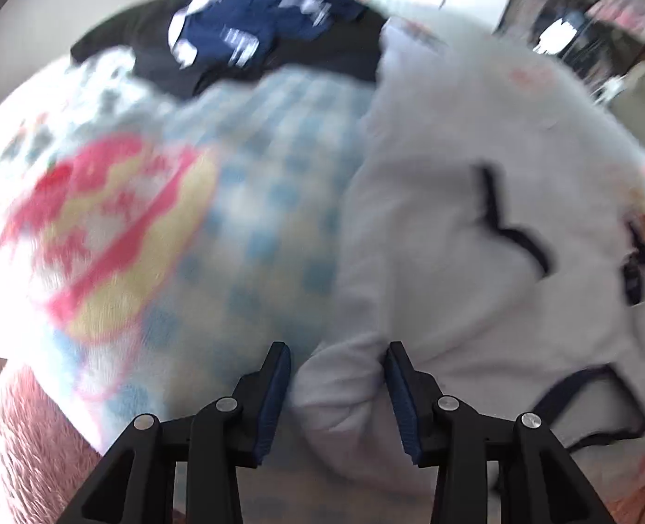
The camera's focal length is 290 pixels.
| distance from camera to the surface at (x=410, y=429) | 0.068 m |
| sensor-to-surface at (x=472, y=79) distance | 0.295 m |
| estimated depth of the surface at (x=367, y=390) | 0.095 m |
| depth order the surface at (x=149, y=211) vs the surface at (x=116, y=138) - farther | the surface at (x=116, y=138) |
